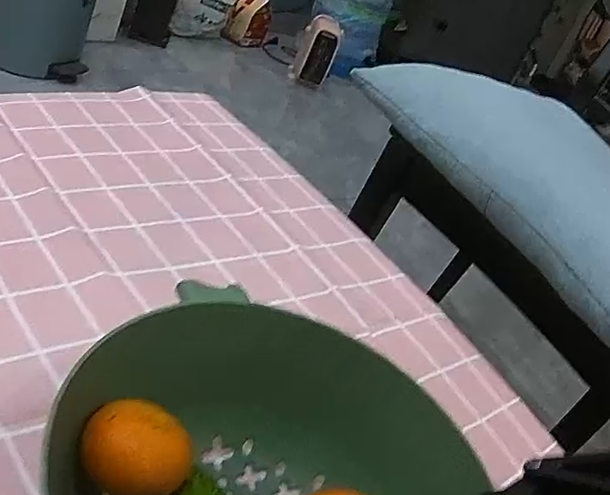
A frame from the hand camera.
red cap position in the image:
red cap not visible
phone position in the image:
not in frame
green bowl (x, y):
328,355
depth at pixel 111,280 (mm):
387
